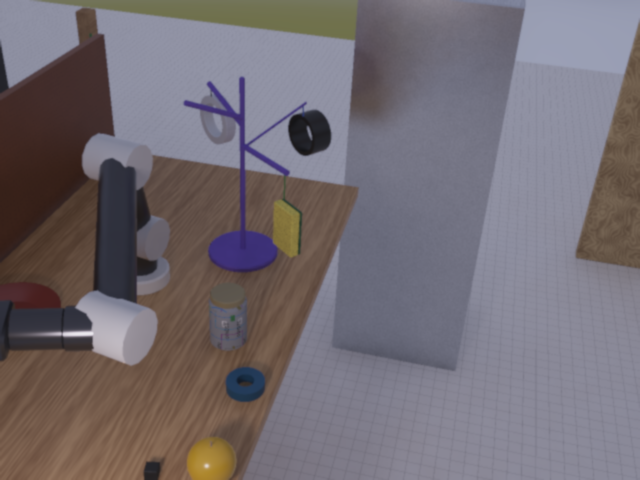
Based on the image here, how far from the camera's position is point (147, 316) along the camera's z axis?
1.155 m

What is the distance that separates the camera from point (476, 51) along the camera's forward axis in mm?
2041

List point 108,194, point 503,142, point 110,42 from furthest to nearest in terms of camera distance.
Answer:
point 110,42
point 503,142
point 108,194

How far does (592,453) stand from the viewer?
92.44 inches

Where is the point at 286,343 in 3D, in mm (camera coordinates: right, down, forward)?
(-66, 203, 1503)

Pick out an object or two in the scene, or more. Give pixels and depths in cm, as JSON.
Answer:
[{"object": "jar", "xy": [228, 316], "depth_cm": 142.4}]

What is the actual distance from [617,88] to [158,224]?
4.215 metres

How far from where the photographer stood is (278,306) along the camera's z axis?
1600 millimetres

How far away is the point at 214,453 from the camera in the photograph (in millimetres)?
1174

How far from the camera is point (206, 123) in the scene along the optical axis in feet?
5.623

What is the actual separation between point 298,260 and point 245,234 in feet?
0.439

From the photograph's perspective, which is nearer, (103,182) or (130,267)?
(130,267)

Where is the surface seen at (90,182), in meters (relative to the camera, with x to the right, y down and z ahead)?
(-0.599, -0.150, 2.002)

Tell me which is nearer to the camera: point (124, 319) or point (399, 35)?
point (124, 319)

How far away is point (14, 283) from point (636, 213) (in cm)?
243.8

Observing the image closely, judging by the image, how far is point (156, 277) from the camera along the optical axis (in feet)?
5.269

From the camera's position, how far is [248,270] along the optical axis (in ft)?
5.553

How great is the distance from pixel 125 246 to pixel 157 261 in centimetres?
40.2
